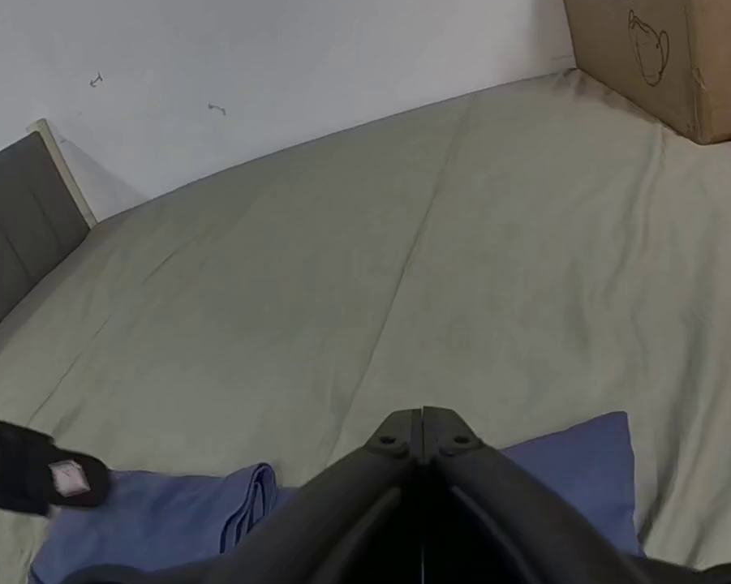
Which sits closer to the camera, point (505,294) or point (165,16), in this frame? Return JSON.
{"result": "point (505,294)"}
How much distance lies between point (652,302) and point (505,294), point to point? (Unit: cm) Return JSON.
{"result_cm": 13.3}
Can you tell if point (75,66) is more than 60 centimeters away from the camera? Return JSON.
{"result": true}
how far is point (75,66) from point (577,298) in real life
(Unit: cm) Return JSON.
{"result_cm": 141.0}
I'd like to know the distance between point (155,481) and point (165,16). (Unit: cm) Return JSON.
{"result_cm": 112.1}
